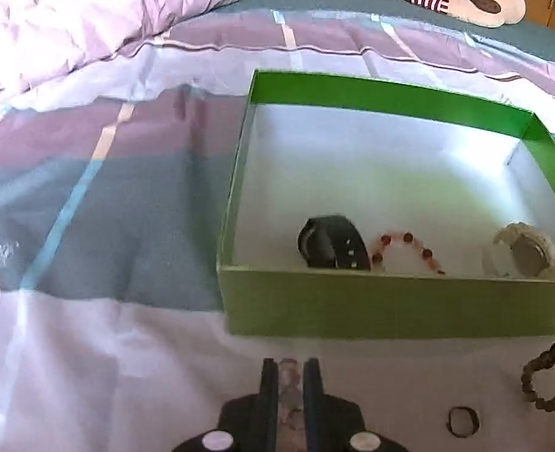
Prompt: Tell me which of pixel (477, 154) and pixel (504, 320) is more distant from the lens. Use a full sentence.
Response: Of pixel (477, 154) and pixel (504, 320), the more distant from the viewpoint is pixel (477, 154).

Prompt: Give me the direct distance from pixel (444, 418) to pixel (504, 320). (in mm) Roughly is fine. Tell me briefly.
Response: Straight-line distance, pixel (444, 418) to pixel (504, 320): 72mm.

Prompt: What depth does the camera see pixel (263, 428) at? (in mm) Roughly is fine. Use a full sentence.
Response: Pixel (263, 428) is at a depth of 82mm.

